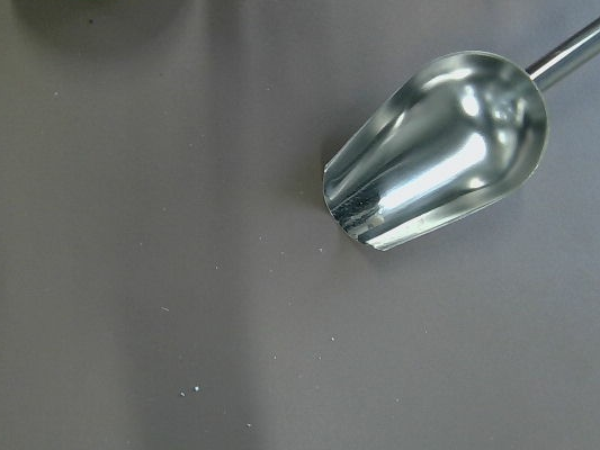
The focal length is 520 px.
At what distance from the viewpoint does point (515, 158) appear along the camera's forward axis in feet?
1.128

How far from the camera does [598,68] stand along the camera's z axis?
37.0 centimetres

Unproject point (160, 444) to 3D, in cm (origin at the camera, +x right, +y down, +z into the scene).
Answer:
(-9.9, 15.5, 36.4)

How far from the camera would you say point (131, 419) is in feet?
1.196

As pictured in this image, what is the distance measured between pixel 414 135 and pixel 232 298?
6.59 inches

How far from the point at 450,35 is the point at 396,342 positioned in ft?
0.719

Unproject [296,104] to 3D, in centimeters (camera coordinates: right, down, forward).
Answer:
(-0.3, -8.6, 37.0)

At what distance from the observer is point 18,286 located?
0.366m

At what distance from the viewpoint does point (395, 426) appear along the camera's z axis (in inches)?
14.35

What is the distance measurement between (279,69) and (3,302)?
0.259 meters

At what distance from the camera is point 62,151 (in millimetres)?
369

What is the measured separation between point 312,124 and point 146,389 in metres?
0.222

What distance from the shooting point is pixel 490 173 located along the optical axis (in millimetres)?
347

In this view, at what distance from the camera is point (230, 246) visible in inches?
14.45

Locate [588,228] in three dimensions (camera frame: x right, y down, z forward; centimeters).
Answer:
(19.9, 0.3, 36.8)

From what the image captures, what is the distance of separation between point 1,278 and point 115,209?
0.316 ft

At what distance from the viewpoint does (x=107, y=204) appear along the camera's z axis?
368mm

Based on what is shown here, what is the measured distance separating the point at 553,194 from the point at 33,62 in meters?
0.382
